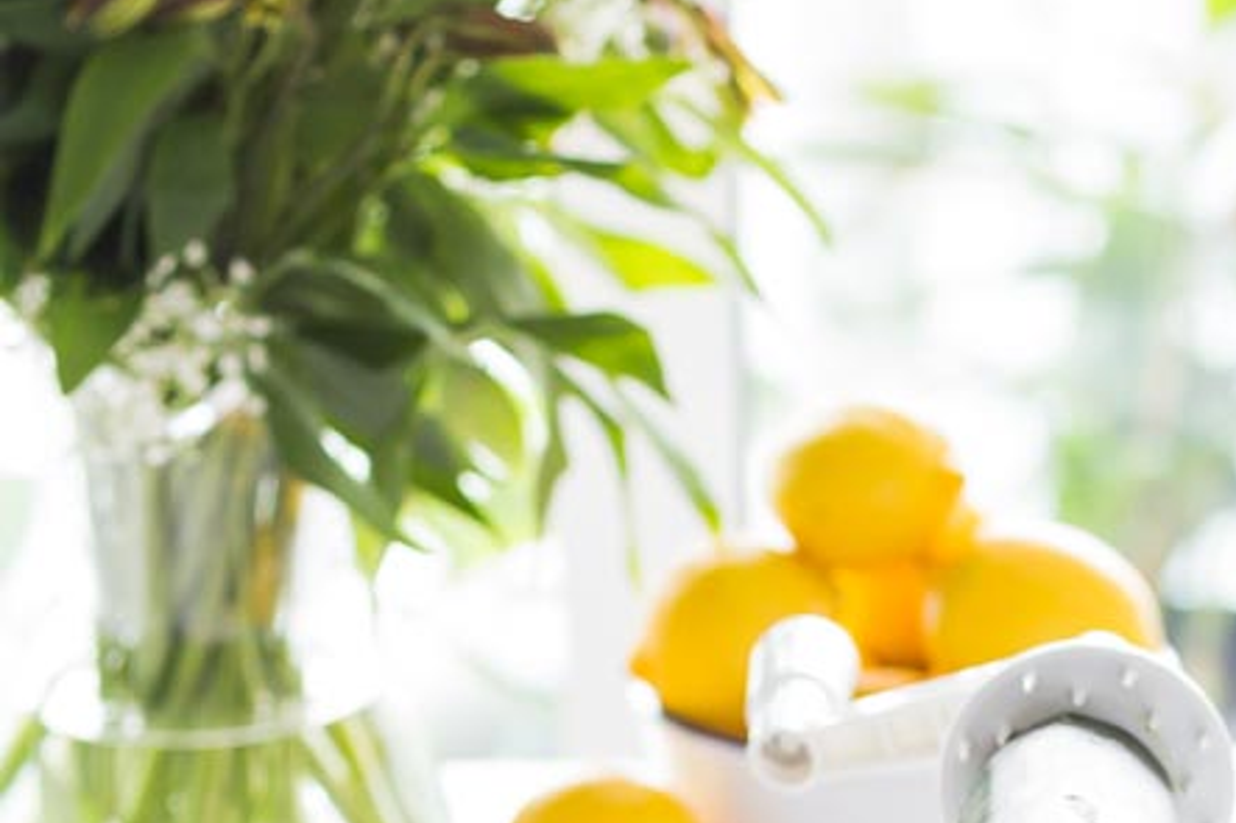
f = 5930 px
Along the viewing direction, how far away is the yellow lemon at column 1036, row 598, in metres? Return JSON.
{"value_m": 1.8}
